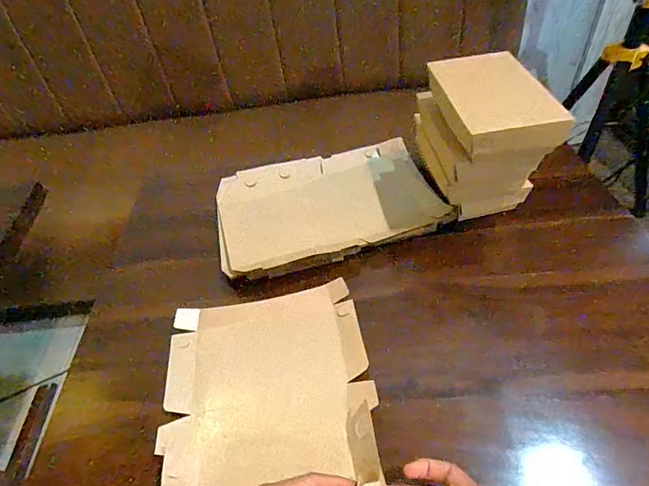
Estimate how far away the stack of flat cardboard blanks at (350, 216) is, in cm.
66.9
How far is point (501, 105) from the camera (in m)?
0.489
